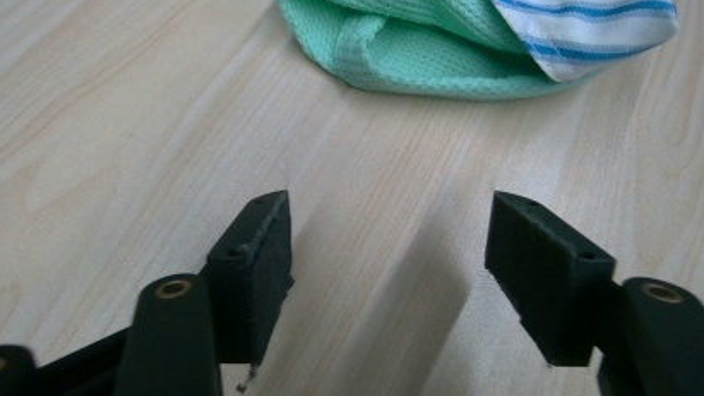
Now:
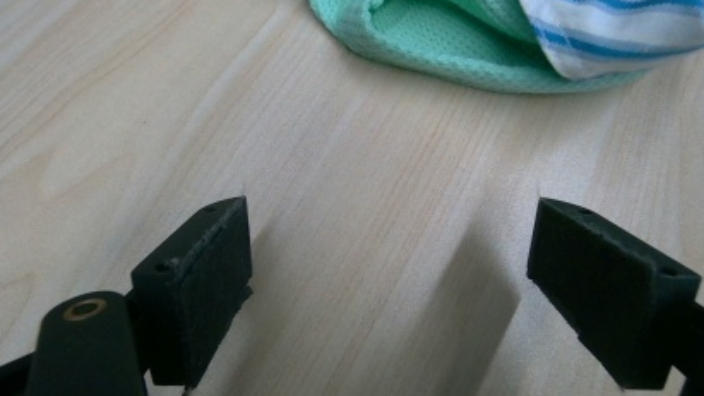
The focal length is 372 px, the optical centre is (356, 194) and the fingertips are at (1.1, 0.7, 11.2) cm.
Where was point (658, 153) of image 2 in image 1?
[617, 163]
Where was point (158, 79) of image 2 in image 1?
[144, 94]
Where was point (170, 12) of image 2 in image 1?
[156, 29]
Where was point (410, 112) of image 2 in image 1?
[386, 125]
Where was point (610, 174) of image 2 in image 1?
[573, 183]
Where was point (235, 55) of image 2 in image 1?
[219, 71]
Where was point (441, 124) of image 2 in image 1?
[416, 136]
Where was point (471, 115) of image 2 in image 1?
[446, 126]
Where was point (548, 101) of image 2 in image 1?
[521, 103]
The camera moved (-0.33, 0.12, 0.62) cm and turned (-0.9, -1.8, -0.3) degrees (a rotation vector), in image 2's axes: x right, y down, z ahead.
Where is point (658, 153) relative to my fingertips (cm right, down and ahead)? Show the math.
In image 1: (617, 163)
Lens distortion: small
Corrected for the turn = (617, 163) rotated by (0.9, 1.8, 0.3) degrees = (635, 158)
Parallax in x = 635 - 658 = -23 px
Pixels from centre = 635 - 356 = 279 px
Depth = (focal length * move right - pixels from centre * move ahead) / parallax = (372 * (-0.33) - 279 * 0.62) / (-23) = (-122.76 - 172.98) / (-23) = -295.74 / (-23) = 12.9 cm
Right of the camera = (x - centre x) * depth / focal length = (658 - 356) * 12.9 / 372 = 10.5 cm
Down from the camera = (y - centre y) * depth / focal length = (153 - 194) * 12.9 / 372 = -1.4 cm
Offset = (right, down, depth) - fingertips = (10.5, -1.4, 12.9) - (1.1, 0.7, 11.2) = (9.4, -2.1, 1.7) cm
Between the fingers? no
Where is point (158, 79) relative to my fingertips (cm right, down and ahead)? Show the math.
In image 1: (144, 94)
Lens distortion: small
Corrected for the turn = (144, 94) rotated by (0.9, 1.8, 0.3) degrees = (159, 88)
Parallax in y = 88 - 79 = 9 px, too small to triangulate
Depth ≈ 12.1 cm
Right of the camera = (x - centre x) * depth / focal length = (158 - 356) * 12.1 / 372 = -6.4 cm
Down from the camera = (y - centre y) * depth / focal length = (79 - 194) * 12.1 / 372 = -3.7 cm
Offset = (right, down, depth) - fingertips = (-6.4, -3.7, 12.1) - (1.1, 0.7, 11.2) = (-7.5, -4.4, 0.9) cm
Between the fingers? no
